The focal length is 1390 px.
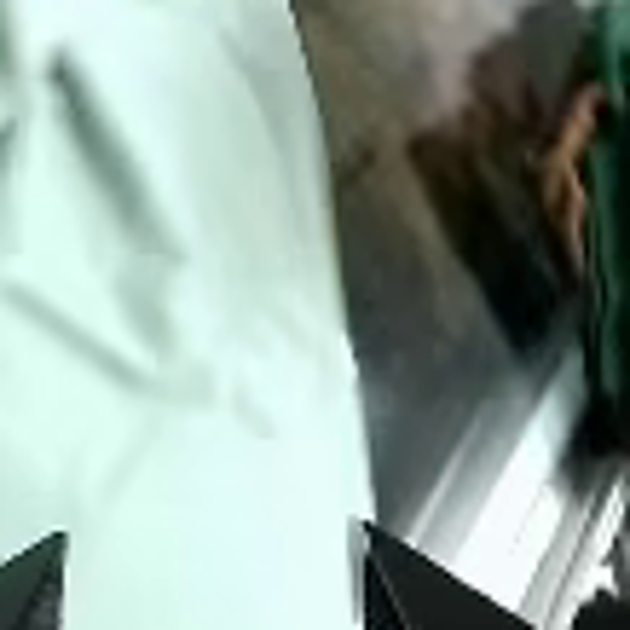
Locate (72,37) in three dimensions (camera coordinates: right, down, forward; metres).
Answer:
(-0.084, -0.096, 0.479)

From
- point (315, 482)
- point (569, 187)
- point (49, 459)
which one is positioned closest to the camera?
point (49, 459)

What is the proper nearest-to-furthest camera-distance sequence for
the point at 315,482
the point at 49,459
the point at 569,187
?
1. the point at 49,459
2. the point at 315,482
3. the point at 569,187

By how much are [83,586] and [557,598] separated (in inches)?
17.38

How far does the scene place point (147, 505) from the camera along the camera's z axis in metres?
0.502

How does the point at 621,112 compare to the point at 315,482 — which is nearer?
the point at 315,482

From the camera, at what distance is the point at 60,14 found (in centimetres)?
48.0

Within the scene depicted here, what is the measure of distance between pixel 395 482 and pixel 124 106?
0.269 meters

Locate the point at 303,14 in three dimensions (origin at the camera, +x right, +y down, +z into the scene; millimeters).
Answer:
(-6, -135, 632)

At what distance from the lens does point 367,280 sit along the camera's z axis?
673 millimetres

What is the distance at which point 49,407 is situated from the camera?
1.505ft

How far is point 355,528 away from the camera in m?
0.644

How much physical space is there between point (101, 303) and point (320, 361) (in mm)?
161

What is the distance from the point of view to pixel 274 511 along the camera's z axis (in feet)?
1.902

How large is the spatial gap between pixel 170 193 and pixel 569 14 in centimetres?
47.7

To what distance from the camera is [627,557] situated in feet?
3.108

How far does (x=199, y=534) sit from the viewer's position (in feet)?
1.741

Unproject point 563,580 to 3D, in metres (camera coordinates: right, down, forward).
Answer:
(0.151, 0.162, 0.855)

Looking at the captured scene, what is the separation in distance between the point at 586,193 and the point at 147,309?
1.412 ft

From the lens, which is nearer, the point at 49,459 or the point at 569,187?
the point at 49,459

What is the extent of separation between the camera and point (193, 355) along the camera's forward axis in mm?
534

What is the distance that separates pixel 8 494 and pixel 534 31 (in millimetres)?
548
